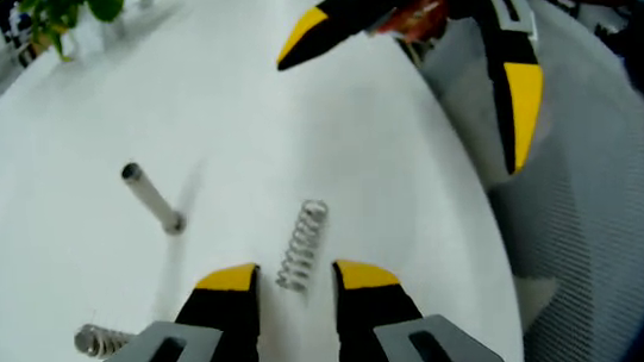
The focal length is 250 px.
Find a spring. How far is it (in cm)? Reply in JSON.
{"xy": [298, 264], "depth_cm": 12.9}
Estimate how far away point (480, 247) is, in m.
0.121
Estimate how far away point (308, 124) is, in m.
0.206
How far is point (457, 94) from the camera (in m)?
0.209
